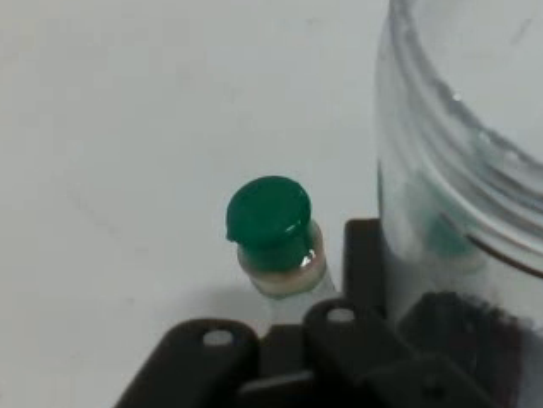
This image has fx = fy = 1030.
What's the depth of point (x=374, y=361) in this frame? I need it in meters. 0.133 meters.
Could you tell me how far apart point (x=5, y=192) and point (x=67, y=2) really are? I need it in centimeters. 15.2 centimeters.
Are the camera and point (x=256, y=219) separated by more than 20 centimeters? Yes.
